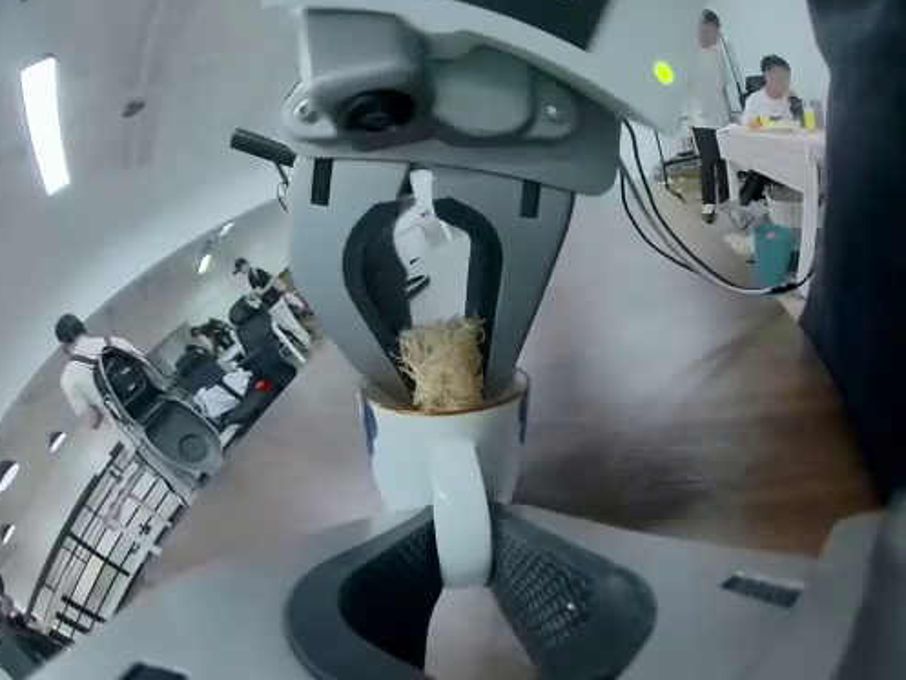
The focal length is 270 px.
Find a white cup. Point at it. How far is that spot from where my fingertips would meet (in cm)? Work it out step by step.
Where the fingertips would meet: pixel (475, 496), depth ≈ 11.0 cm
White cup: pixel (451, 462), depth ≈ 10.7 cm
Ahead = object depth − fingertip depth = 10.7 − 11.0 = -0.3 cm
Right of the fingertips ≈ -1.0 cm
Down from the fingertips ≈ -1.7 cm
Straight-line distance = √(ahead² + right² + down²) = √((-0.3)² + (-1.0)² + (-1.7)²) = 2.0 cm
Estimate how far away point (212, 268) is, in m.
3.356
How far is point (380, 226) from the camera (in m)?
0.094
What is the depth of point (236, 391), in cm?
198.6
